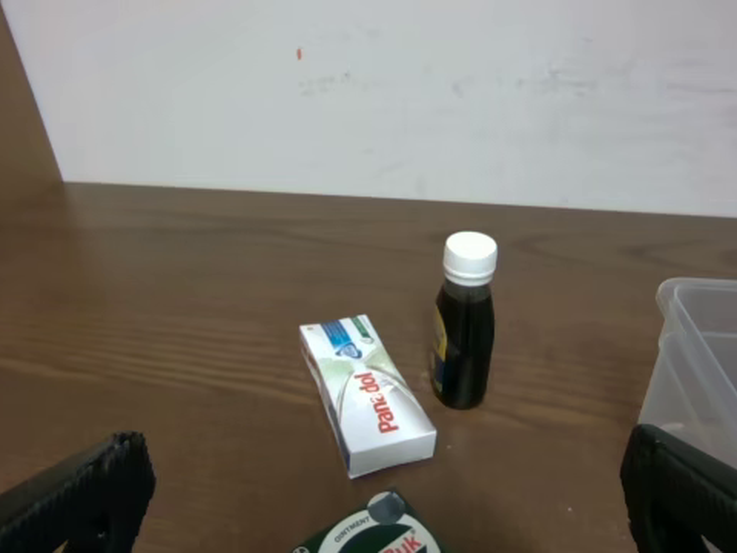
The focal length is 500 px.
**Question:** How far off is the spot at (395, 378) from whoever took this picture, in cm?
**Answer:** It's 30.6 cm away.

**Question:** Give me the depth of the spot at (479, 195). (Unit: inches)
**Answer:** Approximately 23.0 in.

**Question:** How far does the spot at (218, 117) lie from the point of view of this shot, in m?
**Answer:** Close to 0.578 m.

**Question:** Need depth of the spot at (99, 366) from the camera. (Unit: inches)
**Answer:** Around 14.3 in.

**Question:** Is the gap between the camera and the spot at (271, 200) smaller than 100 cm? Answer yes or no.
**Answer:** yes

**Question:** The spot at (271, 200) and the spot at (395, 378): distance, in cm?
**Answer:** 37.3 cm

